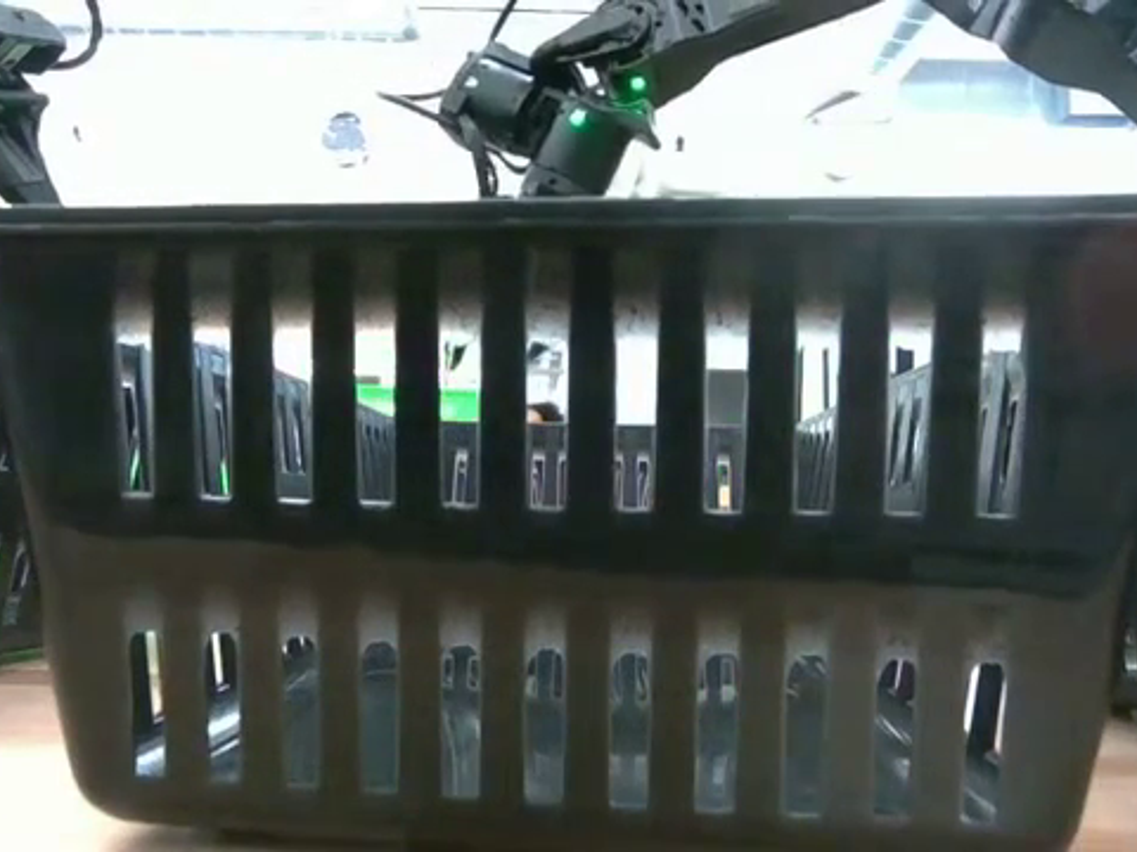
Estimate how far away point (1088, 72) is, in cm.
44.4
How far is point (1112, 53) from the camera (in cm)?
42.0
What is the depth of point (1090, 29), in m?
0.417
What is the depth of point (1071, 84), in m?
0.462
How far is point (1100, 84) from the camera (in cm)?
44.5
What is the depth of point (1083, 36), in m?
0.425
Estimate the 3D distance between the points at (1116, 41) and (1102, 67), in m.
0.022
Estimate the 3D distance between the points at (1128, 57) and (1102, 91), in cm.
3.4
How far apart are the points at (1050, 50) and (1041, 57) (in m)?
0.011
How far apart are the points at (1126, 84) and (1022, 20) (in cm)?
6.8
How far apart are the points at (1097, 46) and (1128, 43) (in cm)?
1.4
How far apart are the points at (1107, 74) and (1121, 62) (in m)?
0.015
